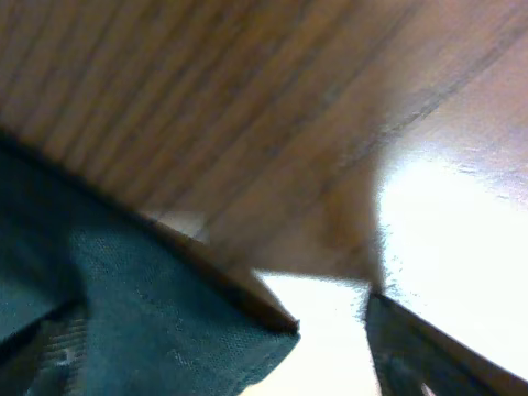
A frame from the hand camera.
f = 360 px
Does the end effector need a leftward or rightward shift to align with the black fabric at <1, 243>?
Left!
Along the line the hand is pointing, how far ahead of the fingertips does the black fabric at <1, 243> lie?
Roughly 8 millimetres ahead of the tips.
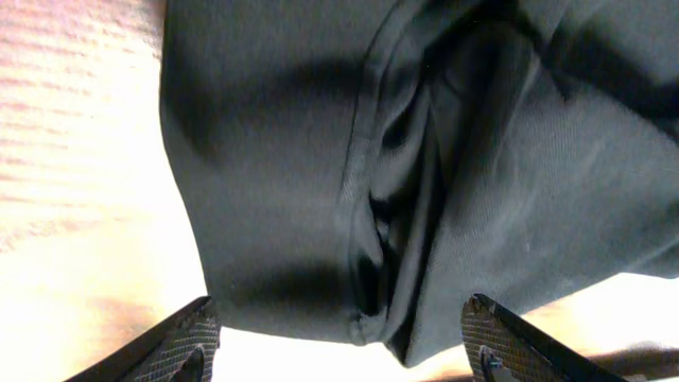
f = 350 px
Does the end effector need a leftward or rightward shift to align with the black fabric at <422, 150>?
Right!
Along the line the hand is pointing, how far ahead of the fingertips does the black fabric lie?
Roughly 60 millimetres ahead of the tips.
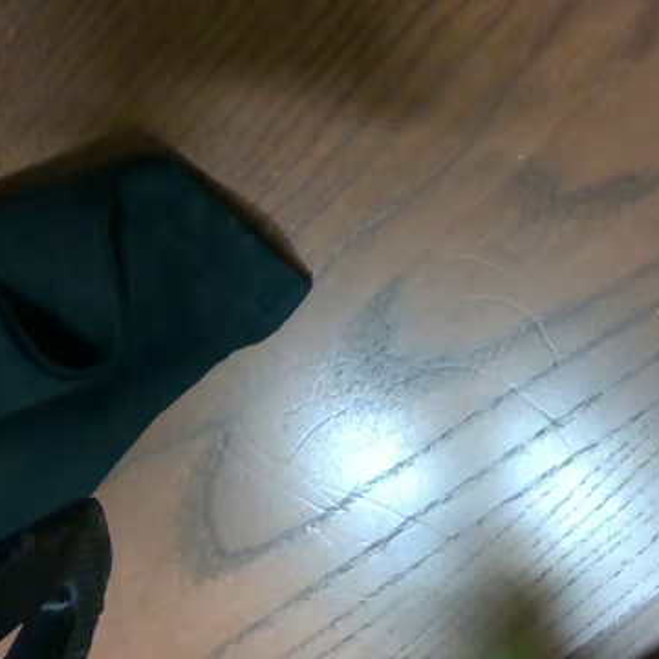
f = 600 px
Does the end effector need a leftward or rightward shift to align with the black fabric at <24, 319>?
Left!
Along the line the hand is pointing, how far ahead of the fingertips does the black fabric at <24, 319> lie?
Roughly 97 millimetres ahead of the tips.
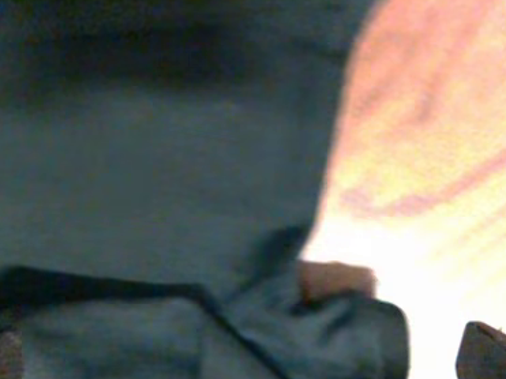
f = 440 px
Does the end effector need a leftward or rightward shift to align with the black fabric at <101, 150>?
Left!
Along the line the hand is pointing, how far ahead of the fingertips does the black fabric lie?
Roughly 116 millimetres ahead of the tips.
